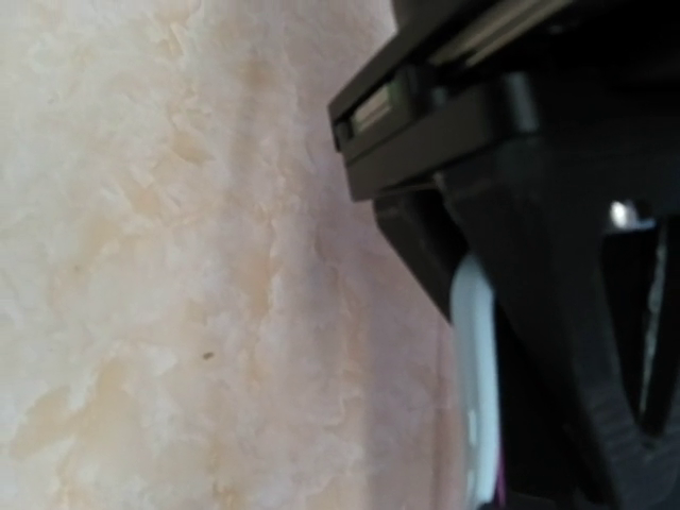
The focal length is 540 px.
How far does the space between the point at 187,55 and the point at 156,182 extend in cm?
8.1

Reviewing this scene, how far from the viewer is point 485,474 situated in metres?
0.093

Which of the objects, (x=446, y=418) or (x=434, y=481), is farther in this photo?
(x=446, y=418)

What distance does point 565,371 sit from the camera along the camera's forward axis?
0.279ft

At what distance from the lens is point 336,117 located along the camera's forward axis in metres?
0.130

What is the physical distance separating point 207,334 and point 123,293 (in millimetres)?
37

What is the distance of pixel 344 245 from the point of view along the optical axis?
0.902 ft

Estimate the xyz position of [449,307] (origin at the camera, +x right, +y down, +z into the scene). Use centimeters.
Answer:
(2.3, 1.0, 10.7)

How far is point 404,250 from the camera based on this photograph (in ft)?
0.373

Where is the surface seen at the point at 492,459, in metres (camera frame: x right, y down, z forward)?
(0.029, 0.037, 0.093)

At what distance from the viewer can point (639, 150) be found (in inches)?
2.92

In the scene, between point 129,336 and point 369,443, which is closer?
point 129,336

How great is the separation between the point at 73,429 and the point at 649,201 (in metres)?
0.179

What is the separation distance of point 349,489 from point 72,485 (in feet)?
0.368

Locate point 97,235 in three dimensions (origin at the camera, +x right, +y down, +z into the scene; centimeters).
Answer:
(-9.3, -0.8, 20.1)

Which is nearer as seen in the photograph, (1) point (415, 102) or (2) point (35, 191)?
(1) point (415, 102)

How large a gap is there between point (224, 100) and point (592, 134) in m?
0.225

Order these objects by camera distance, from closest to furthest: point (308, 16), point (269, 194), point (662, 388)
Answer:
point (662, 388) < point (269, 194) < point (308, 16)

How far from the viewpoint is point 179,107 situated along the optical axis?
0.249 meters

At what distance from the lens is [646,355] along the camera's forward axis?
102 mm

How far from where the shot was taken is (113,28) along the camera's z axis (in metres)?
0.244

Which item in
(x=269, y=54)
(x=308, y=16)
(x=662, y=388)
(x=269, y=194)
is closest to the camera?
(x=662, y=388)

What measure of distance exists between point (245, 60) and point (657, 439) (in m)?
0.267
